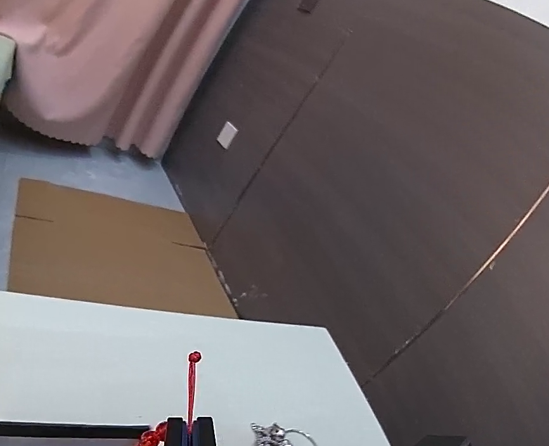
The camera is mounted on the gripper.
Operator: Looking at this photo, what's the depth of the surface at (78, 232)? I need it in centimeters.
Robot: 109.4 cm
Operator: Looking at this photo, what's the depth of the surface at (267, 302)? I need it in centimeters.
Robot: 111.6 cm
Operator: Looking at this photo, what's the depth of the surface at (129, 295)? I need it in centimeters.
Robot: 99.2 cm
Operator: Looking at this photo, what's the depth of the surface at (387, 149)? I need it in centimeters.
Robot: 94.1 cm
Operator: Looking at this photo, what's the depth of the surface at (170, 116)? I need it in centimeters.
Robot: 165.6 cm
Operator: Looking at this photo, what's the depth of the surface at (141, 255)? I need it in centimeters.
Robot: 117.5 cm
